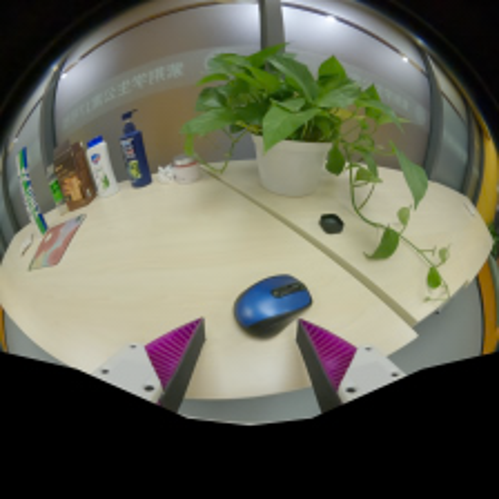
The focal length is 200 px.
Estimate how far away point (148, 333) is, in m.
0.201
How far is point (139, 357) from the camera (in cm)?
8.4
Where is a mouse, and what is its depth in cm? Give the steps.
Position in the image: (270, 304)
Edge pixels: (254, 284), (286, 322)
Size in the image = √((286 − 254)² + (322 − 284)²) = 50 px
Actual size ≈ 5.3 cm
Depth = focal length × actual size ÷ size in the image = 200 × 5.3 ÷ 50 = 21.2 cm
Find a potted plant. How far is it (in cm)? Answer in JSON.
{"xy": [268, 94], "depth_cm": 26.4}
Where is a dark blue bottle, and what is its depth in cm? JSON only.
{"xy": [132, 143], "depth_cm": 39.1}
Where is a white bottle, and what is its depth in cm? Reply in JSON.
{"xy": [105, 179], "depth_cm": 43.7}
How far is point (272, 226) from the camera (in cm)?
34.2
